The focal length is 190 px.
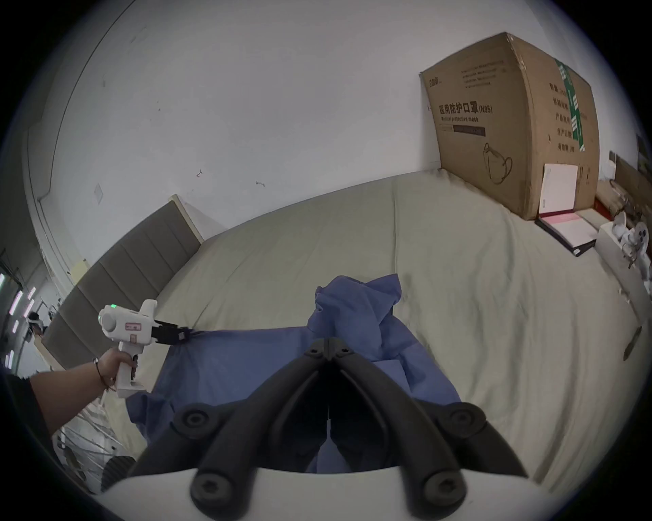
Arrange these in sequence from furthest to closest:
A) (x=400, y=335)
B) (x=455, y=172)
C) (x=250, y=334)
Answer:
(x=455, y=172) > (x=250, y=334) > (x=400, y=335)

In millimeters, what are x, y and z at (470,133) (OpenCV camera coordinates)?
(498, -439, 440)

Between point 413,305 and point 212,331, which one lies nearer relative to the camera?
point 413,305

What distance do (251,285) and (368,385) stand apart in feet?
1.547

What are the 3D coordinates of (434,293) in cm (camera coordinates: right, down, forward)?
(17.9, 5.5, 28.1)

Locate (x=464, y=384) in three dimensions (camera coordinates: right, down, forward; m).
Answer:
(0.167, 0.149, 0.159)

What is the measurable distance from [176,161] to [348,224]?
3.670 ft

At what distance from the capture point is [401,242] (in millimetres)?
417

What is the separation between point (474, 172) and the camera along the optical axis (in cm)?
51.8

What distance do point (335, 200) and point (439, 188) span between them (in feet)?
1.395

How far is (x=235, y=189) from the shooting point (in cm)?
95.0

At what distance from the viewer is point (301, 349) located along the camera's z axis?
27.5cm

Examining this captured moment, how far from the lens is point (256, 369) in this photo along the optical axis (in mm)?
263

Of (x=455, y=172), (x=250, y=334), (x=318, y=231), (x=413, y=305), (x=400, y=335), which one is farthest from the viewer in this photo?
(x=455, y=172)

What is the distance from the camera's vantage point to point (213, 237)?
111.0 cm

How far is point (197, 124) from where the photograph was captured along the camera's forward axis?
711 millimetres

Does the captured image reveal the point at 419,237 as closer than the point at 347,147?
Yes

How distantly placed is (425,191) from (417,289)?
0.470 m

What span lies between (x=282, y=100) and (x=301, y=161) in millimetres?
325

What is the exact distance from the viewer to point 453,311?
244 millimetres

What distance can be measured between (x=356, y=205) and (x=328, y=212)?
109mm

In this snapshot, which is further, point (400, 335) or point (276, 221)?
point (276, 221)

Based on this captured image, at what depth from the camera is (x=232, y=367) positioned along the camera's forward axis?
27.6 centimetres
